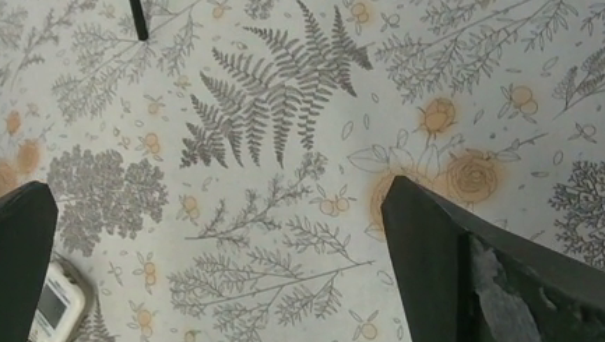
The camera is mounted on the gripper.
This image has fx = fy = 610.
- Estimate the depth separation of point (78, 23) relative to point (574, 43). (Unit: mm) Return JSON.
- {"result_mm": 156}
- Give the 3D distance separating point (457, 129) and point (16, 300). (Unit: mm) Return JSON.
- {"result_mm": 281}
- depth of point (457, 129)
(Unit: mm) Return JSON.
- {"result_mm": 354}
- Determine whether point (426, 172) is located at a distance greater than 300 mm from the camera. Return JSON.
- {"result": true}
